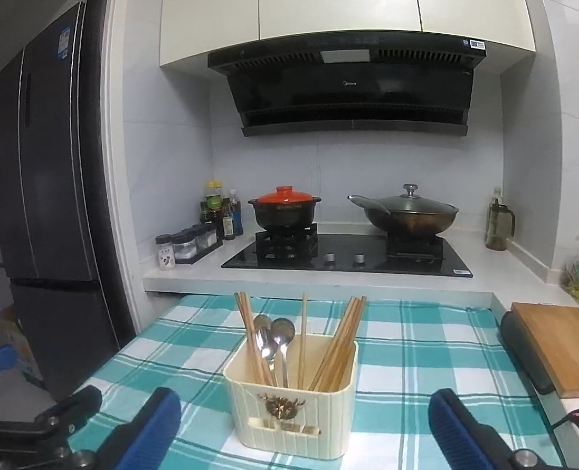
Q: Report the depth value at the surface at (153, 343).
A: approx. 67.2 centimeters
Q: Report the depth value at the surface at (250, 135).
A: approx. 131.4 centimeters
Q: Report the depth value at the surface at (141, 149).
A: approx. 96.7 centimeters
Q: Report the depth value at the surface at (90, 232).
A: approx. 91.0 centimeters
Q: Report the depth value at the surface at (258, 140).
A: approx. 137.9 centimeters
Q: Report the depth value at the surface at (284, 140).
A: approx. 135.2 centimeters
